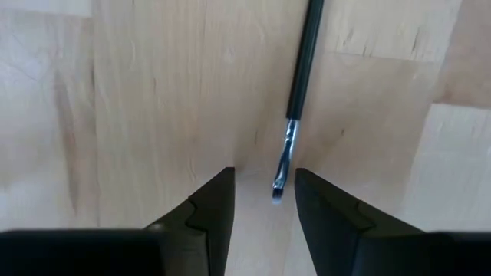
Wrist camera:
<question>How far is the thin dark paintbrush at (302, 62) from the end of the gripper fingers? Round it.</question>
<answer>0.05 m</answer>
